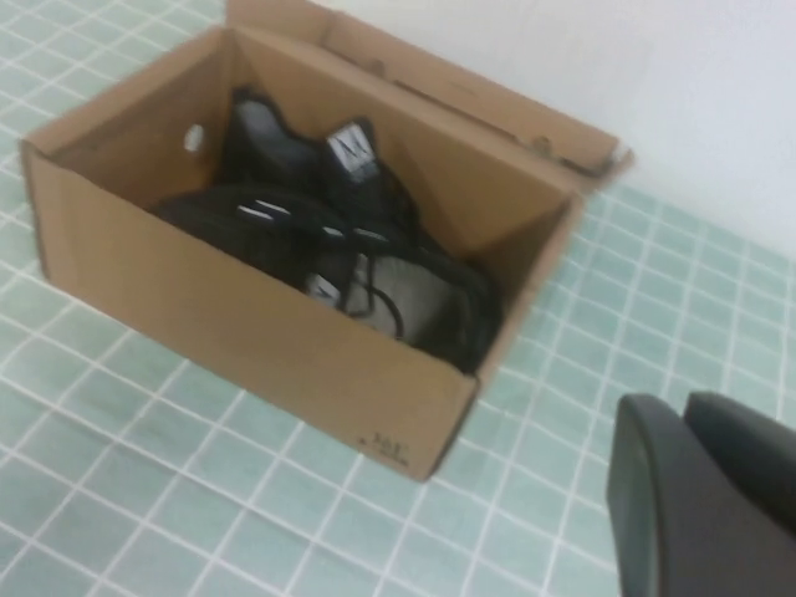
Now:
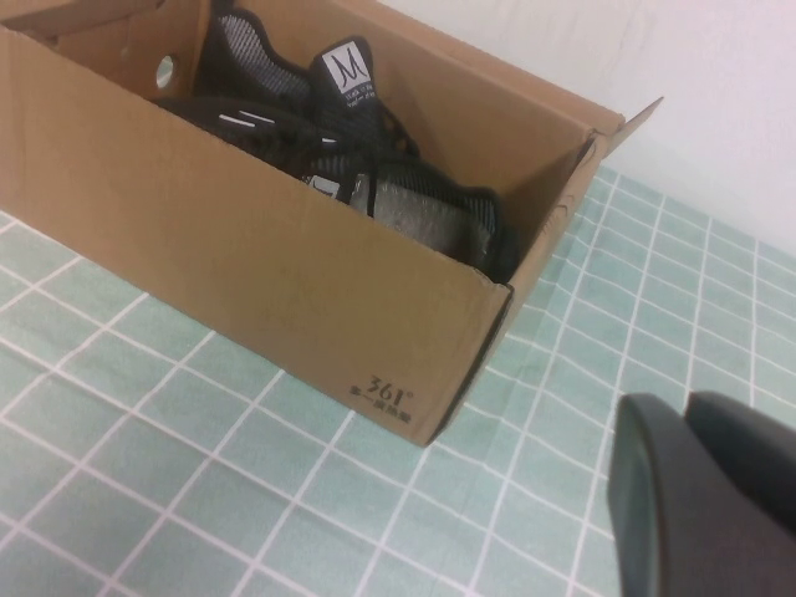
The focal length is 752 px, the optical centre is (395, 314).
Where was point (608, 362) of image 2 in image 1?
[590, 387]
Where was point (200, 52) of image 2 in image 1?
[219, 124]
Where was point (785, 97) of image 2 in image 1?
[766, 114]
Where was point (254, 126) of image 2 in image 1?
[270, 218]
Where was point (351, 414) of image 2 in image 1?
[360, 458]
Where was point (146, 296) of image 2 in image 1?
[187, 362]
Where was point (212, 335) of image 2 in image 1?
[243, 394]
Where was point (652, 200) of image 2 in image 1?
[649, 210]
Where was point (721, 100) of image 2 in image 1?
[707, 116]
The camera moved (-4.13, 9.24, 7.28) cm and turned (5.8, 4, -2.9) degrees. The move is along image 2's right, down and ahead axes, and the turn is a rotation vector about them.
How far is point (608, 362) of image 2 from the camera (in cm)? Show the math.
In image 1: (590, 387)
Lens distortion: small
Without the rotation = (590, 387) rotated by (-5.8, -4, 2.9) degrees = (532, 472)
Shift in y = 472 - 362 = 110 px
Pixels from centre = 472 - 314 = 158 px
Depth = (focal length * move down - pixels from centre * move ahead) / shift = (752 * 9.24 - 158 * 7.28) / 110 = (6948.48 - 1150.24) / 110 = 5798.24 / 110 = 52.7 cm
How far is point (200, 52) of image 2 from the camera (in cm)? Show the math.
In image 1: (219, 124)
Lens distortion: small
Without the rotation = (219, 124) rotated by (-5.8, -4, 2.9) degrees = (175, 191)
Shift in y = 191 - 52 = 139 px
Pixels from centre = 191 - 314 = -123 px
Depth = (focal length * move down - pixels from centre * move ahead) / shift = (752 * 9.24 - (-123) * 7.28) / 139 = (6948.48 - (-895.44)) / 139 = 7843.92 / 139 = 56.4 cm
